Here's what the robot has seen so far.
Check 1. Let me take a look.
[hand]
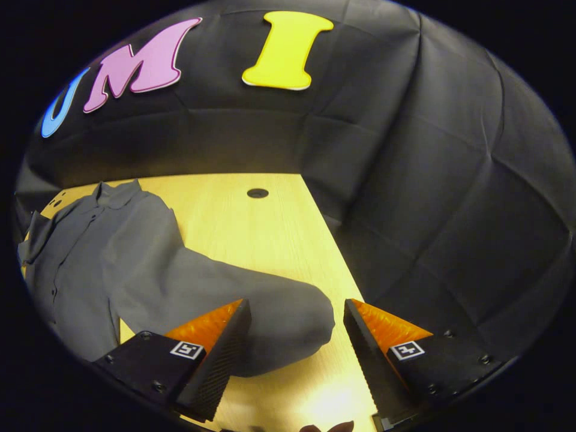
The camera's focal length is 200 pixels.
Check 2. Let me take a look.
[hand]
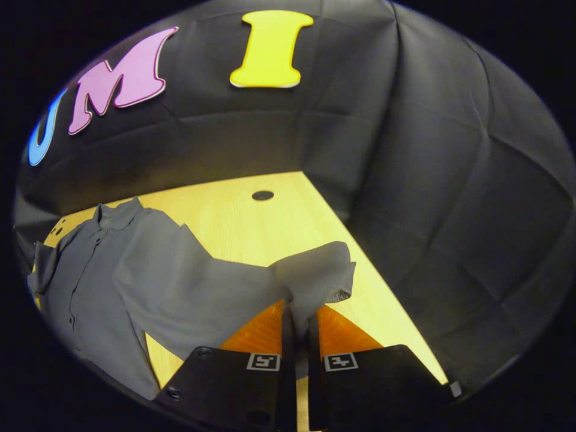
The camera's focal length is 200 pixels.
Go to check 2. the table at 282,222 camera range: 36 cm.
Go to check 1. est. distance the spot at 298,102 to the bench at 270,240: 38 cm.
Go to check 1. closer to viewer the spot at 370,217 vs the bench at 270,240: The bench at 270,240.
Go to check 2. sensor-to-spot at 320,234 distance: 32 cm.
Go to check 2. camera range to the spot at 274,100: 39 cm.
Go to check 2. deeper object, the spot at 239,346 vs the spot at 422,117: The spot at 422,117.
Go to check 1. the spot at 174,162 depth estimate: 48 cm.
